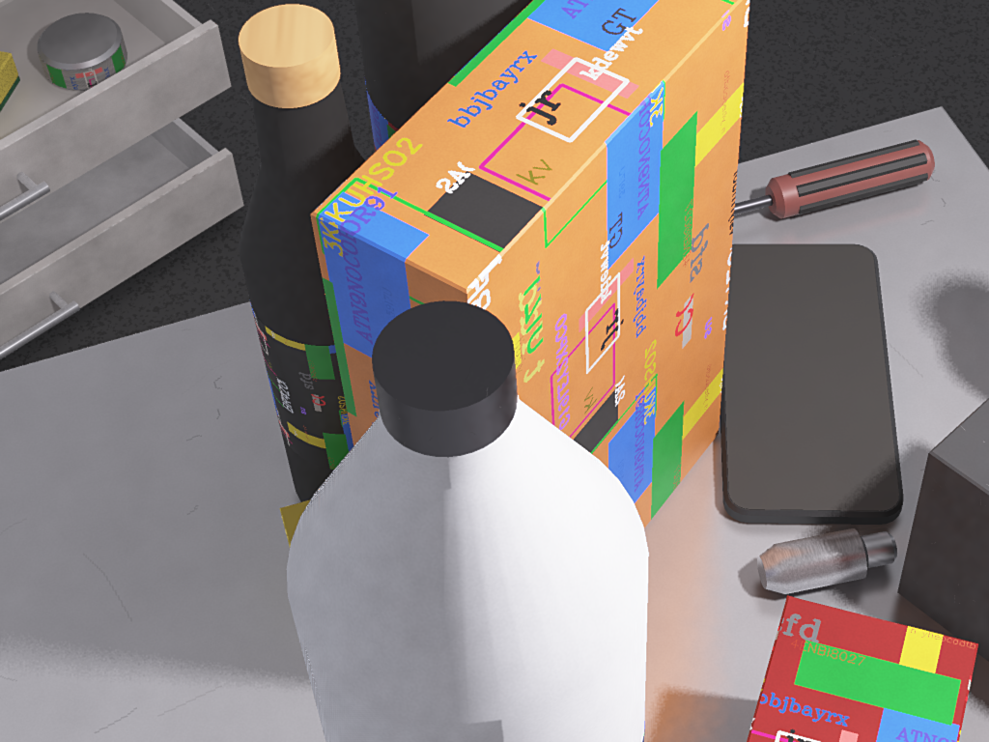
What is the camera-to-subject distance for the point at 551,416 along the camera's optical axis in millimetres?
588

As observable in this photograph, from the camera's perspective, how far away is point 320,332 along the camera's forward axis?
63.6 cm

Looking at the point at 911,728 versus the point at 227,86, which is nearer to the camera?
the point at 911,728

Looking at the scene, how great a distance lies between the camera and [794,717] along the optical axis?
0.585 m

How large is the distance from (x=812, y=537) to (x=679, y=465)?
0.203 ft

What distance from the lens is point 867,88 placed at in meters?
2.057

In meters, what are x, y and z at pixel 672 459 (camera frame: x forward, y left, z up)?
(0.714, -0.070, -0.035)

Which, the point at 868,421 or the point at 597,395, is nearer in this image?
the point at 597,395

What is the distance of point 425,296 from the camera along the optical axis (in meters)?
0.512

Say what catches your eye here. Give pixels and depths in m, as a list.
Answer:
- box [565, 224]: 0.532 m
- screwdriver [845, 180]: 0.814 m

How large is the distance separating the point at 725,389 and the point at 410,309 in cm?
38.4

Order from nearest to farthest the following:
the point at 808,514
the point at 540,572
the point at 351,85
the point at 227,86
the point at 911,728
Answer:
the point at 540,572
the point at 911,728
the point at 808,514
the point at 227,86
the point at 351,85

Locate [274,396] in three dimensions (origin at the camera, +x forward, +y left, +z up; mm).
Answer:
(690, 83, -10)

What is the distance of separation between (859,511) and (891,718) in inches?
5.64

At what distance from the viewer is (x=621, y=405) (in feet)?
2.094

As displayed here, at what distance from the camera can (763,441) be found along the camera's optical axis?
73.7 cm

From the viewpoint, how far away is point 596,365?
0.602 m

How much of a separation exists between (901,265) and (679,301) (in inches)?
7.89
